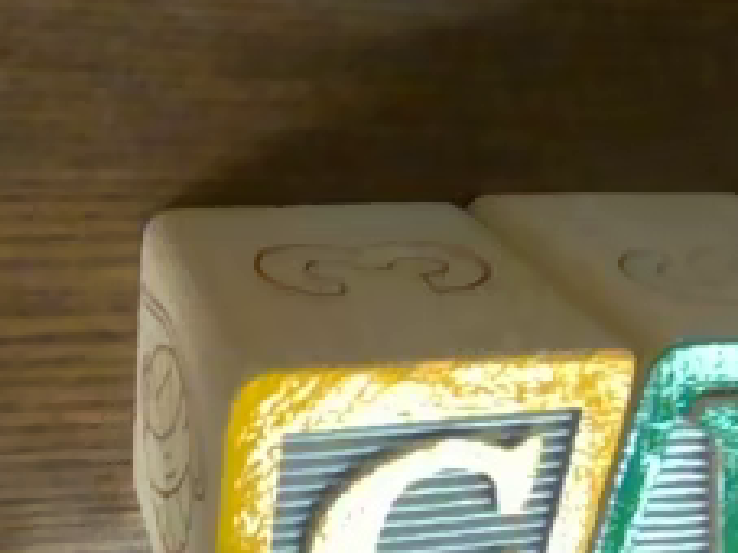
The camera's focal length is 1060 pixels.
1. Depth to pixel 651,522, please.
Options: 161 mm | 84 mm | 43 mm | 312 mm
84 mm
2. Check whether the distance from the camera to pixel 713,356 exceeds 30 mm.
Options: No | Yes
Yes
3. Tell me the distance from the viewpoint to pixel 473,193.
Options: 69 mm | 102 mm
102 mm
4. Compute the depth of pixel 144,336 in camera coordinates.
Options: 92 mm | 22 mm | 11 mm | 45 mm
92 mm
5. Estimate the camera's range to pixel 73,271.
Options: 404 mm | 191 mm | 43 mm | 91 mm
91 mm
